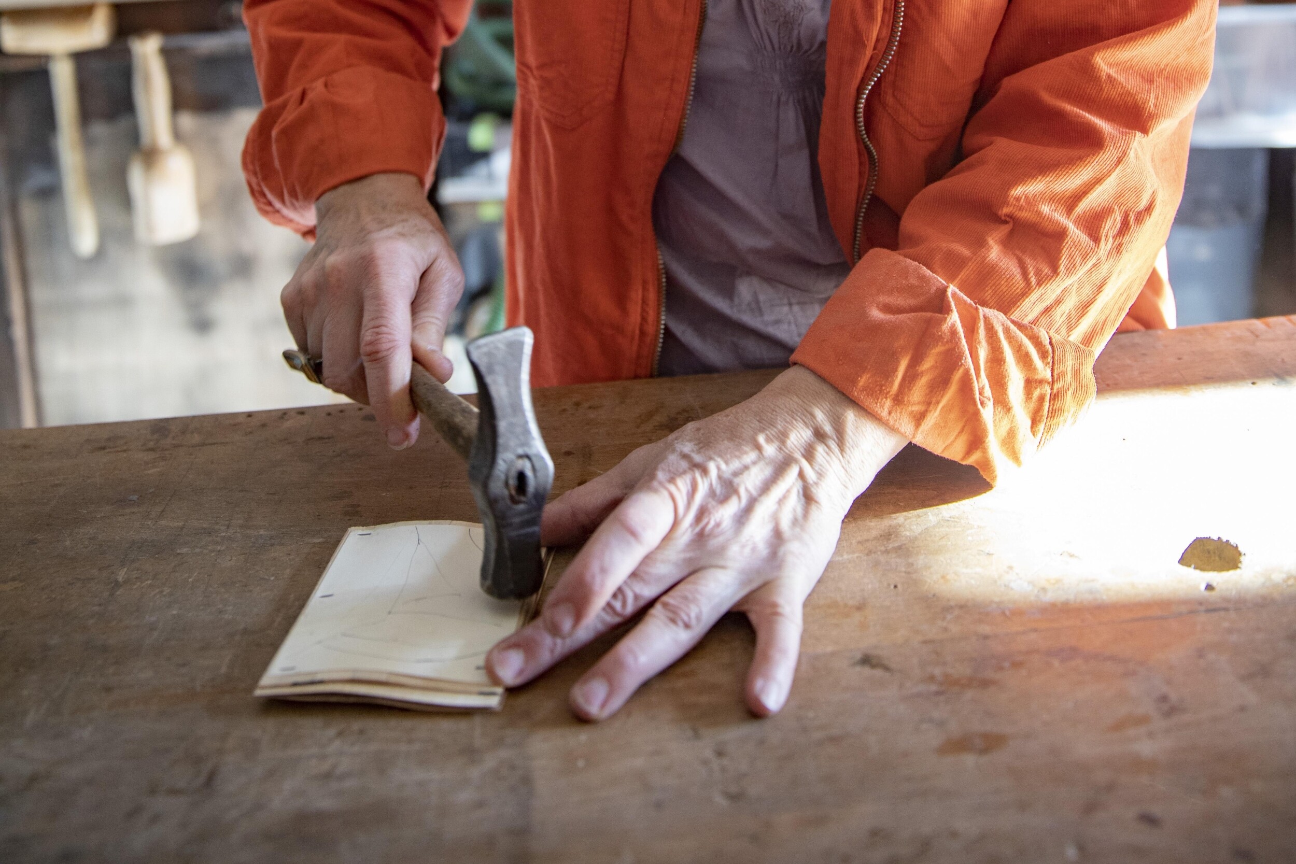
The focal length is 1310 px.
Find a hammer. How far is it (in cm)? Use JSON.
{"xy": [491, 451], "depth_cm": 50.7}
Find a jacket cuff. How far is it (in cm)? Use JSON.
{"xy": [945, 366], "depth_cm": 55.5}
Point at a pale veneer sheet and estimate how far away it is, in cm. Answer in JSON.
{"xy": [398, 623], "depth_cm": 52.5}
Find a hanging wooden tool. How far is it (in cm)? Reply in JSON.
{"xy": [157, 154], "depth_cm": 144.7}
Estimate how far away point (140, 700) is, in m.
0.501
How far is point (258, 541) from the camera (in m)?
0.601
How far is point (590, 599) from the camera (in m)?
0.501
